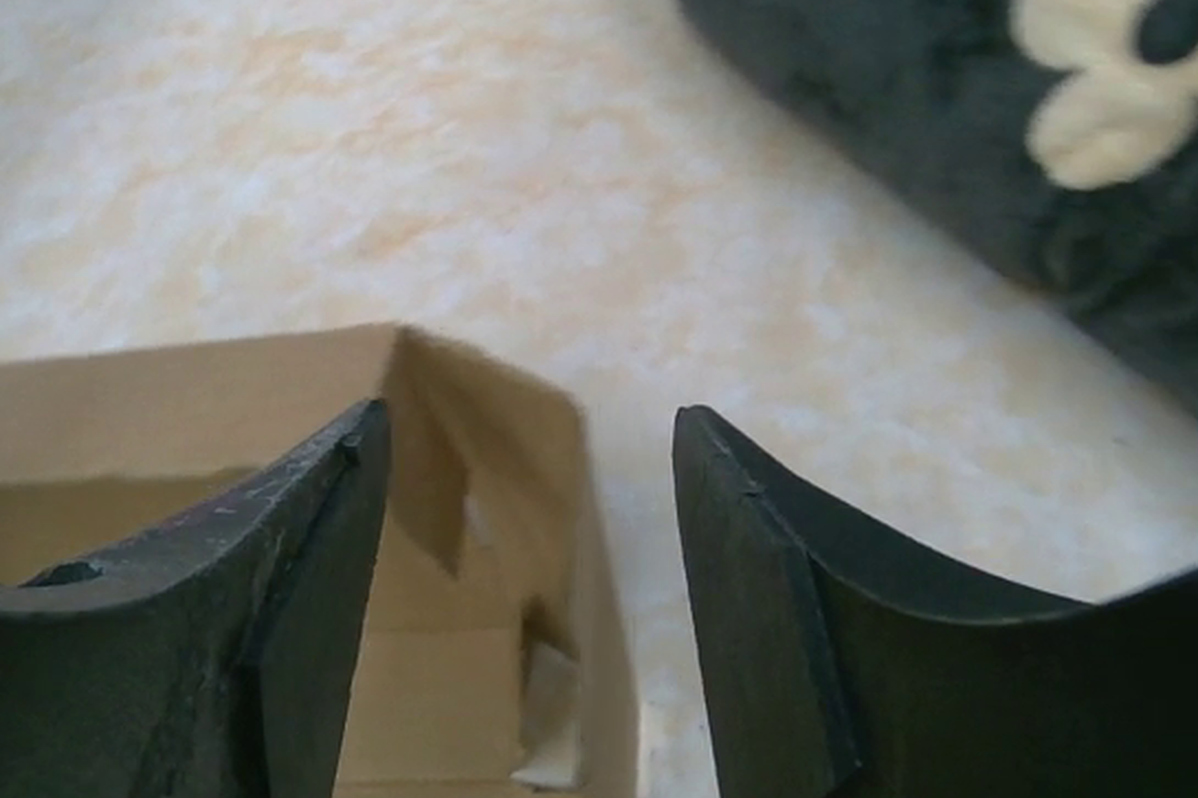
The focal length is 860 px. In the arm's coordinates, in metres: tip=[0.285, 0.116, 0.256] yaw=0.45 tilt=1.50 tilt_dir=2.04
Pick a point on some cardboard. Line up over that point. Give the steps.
Cardboard: pixel (493, 680)
Going straight down, the gripper lands at: (639, 719)
Offset right in the picture ≈ -0.060 m
Offset up in the picture ≈ 0.018 m
Picture right, in the arm's axes = (cos(yaw), sin(yaw)) = (cos(0.45), sin(0.45)) = (0.900, 0.435)
Picture up, in the arm's axes = (-sin(yaw), cos(yaw)) = (-0.435, 0.900)
Move = offset right × picture right + offset up × picture up = -0.060 × (0.900, 0.435) + 0.018 × (-0.435, 0.900) = (-0.062, -0.010) m
New position = tip + move = (0.285, 0.116) + (-0.062, -0.010) = (0.223, 0.106) m
Distance to move = √((-0.062)² + (-0.010)²) = 0.063 m
Lined up before moving (within 0.02 m)? 0.063 ≥ 0.02, so no
